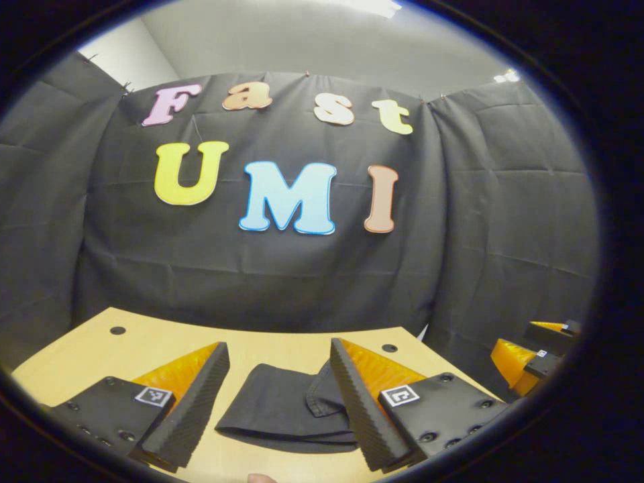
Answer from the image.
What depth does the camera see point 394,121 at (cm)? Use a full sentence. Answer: Point 394,121 is at a depth of 84.6 centimetres.
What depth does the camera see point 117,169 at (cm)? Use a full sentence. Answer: Point 117,169 is at a depth of 53.7 centimetres.
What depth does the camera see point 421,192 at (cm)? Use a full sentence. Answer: Point 421,192 is at a depth of 88.8 centimetres.
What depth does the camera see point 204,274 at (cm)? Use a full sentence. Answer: Point 204,274 is at a depth of 64.4 centimetres.
